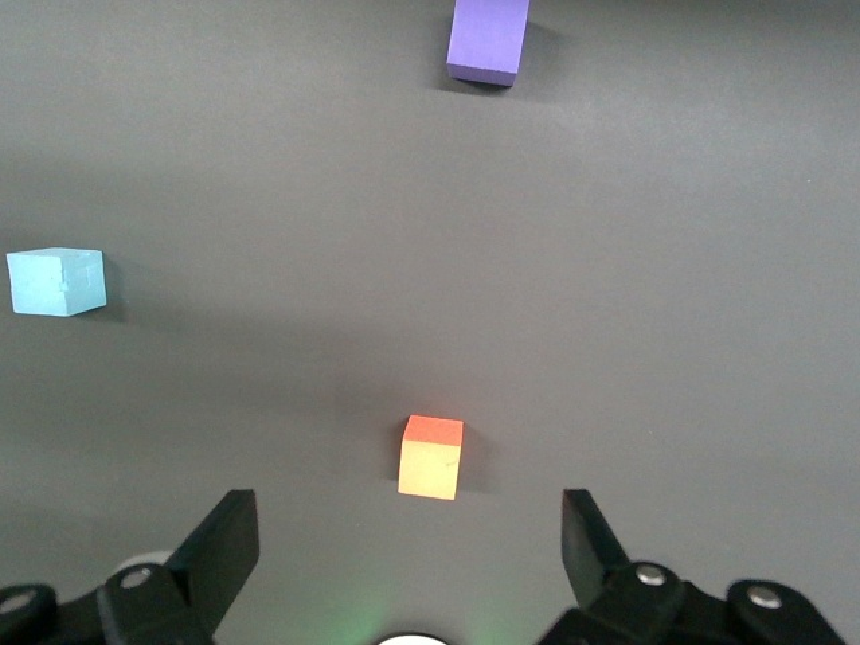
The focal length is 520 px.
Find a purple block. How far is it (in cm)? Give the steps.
Pixel: (488, 30)
Endpoints: (452, 34), (521, 43)
Size in pixels = sqrt((521 - 452)^2 + (43 - 34)^2) = 70 px
True size: about 5.9 cm
Distance from the camera = focal length * true size / size in pixels = 520 * 5.9 / 70 = 43.8 cm
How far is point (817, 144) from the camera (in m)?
0.484
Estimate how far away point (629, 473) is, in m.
0.576
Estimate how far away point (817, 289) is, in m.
0.514
